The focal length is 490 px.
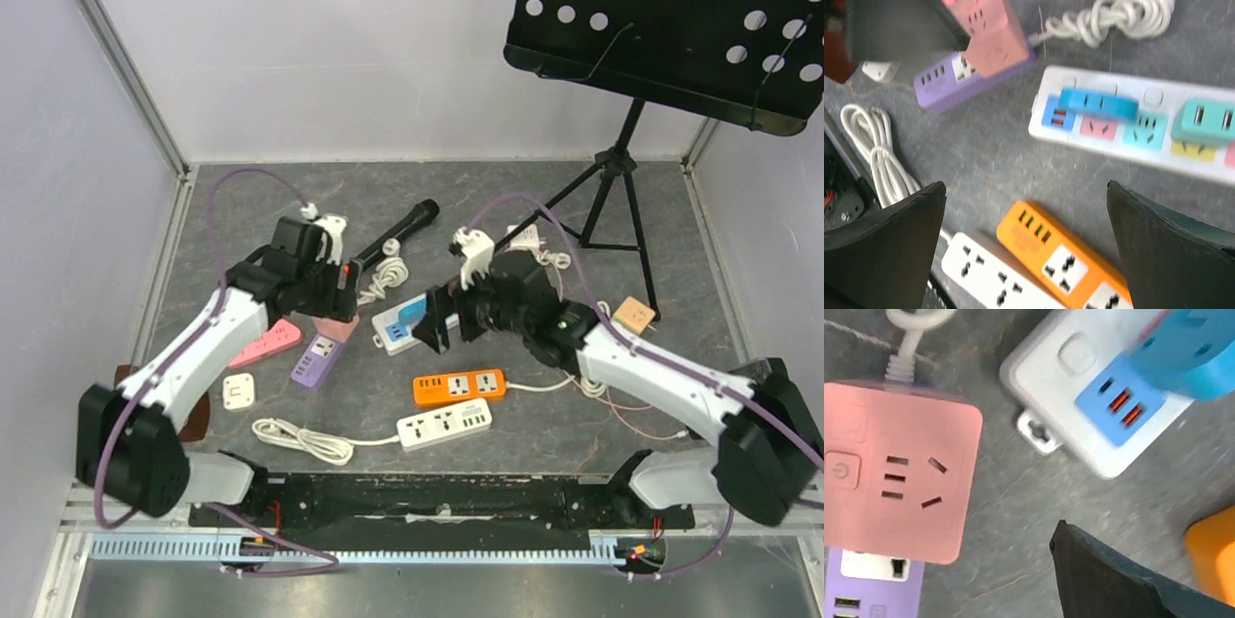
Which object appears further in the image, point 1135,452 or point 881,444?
point 1135,452

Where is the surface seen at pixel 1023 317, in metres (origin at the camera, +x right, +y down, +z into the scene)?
(-0.004, -0.075, 0.258)

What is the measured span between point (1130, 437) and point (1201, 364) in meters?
0.064

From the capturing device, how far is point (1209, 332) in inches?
8.10

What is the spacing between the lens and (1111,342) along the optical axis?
241 millimetres

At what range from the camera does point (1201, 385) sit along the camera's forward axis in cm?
20.0

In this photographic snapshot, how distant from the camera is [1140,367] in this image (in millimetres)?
229

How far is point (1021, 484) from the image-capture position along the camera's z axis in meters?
0.278

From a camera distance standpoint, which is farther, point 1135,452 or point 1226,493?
point 1226,493

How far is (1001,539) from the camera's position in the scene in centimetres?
28.2

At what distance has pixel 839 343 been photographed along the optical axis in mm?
236

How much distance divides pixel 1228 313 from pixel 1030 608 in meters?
0.185

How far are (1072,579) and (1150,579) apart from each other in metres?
0.032

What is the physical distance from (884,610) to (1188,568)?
18.2cm

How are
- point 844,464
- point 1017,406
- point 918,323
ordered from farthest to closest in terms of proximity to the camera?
point 1017,406, point 918,323, point 844,464

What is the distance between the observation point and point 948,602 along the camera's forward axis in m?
0.282

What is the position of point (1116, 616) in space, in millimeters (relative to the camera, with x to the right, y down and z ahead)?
(17, 31, 103)

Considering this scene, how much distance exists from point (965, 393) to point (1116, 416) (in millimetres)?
76

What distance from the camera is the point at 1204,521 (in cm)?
30.5

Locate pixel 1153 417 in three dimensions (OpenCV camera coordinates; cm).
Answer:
(5.8, -2.2, 25.6)

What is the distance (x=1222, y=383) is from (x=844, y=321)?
0.171m

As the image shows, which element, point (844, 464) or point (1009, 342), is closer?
point (844, 464)

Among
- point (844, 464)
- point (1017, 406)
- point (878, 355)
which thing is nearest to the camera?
point (844, 464)
